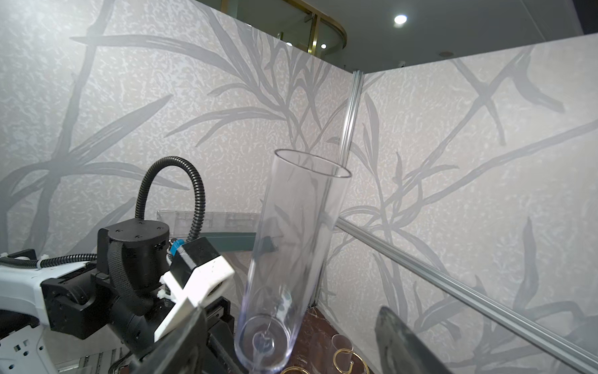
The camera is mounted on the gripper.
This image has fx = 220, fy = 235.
Operator: Could you estimate how far the spot at (494, 184) is from the camera (cm)? Leave out the unit.
Robot: 56.8
Operator: Report the depth value at the spot at (150, 58). In cm, please. Leave out the unit.
Robot: 53.6
Operator: I want the depth gap: how far behind the spot at (493, 218) is the spot at (433, 122) (cm)? Leave out the unit.
Robot: 11.4
Operator: If you stretched a string from the spot at (494, 184) straight to the spot at (433, 122), how long would it be (cm)? Leave out the unit.
Robot: 22.1
